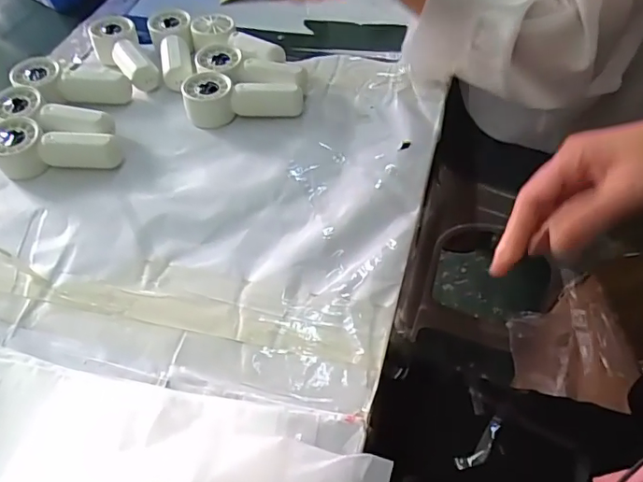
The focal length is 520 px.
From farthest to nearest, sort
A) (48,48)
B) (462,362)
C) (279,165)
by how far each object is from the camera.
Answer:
(462,362), (48,48), (279,165)

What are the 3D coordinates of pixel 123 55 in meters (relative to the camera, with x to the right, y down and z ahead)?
(-0.205, -0.193, 0.545)

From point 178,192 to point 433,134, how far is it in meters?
0.23

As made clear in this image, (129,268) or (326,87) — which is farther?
(326,87)

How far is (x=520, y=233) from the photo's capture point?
381 mm

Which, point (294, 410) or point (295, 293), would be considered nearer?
point (294, 410)

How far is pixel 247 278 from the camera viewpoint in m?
0.39

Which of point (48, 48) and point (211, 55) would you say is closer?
point (211, 55)

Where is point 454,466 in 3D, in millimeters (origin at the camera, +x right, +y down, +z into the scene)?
(112, 190, 440)

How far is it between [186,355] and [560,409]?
346mm

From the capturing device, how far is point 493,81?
478 mm

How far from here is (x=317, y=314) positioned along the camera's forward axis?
0.37m

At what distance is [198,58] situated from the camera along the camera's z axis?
520 millimetres

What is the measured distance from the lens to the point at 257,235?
1.364ft

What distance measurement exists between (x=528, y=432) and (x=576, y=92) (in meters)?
0.31

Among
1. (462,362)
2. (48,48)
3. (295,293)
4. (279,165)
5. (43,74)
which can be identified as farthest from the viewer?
(462,362)

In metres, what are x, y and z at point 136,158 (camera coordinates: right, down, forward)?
(-0.169, -0.076, 0.479)

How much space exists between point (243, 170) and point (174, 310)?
146 millimetres

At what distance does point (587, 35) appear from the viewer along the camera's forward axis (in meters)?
0.45

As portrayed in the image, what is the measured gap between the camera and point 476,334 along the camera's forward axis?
1.02 meters

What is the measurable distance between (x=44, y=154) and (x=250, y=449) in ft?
1.08

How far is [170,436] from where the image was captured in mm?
292

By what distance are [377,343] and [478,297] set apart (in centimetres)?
97.1
